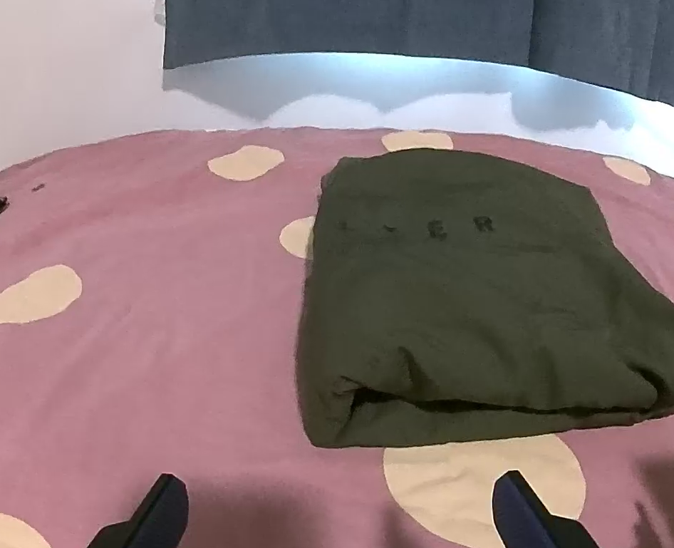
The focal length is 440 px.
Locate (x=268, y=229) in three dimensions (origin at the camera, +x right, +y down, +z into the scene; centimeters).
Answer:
(-6.1, -4.2, 39.6)

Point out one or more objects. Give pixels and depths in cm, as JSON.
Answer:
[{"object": "pink sheet", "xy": [167, 340], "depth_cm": 26.7}]

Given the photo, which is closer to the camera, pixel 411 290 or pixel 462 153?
pixel 411 290

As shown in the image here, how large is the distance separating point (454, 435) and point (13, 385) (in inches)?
10.97

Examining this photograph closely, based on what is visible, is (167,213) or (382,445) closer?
(382,445)

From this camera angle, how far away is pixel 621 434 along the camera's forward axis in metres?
0.196

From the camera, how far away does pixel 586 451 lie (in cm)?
18.9

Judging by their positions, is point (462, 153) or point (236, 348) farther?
point (462, 153)

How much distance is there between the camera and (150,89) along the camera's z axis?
80.7cm

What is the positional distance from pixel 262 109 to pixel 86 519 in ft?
2.662

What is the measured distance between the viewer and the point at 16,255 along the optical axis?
1.284 ft

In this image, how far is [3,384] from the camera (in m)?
0.227

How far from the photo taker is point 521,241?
0.271 metres

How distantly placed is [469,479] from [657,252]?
374 millimetres

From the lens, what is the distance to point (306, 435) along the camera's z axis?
206mm

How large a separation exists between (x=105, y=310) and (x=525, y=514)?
0.309 meters

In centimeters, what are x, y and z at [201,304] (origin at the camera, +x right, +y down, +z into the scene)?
(-9.7, 2.0, 30.2)

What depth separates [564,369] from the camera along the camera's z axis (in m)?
0.185
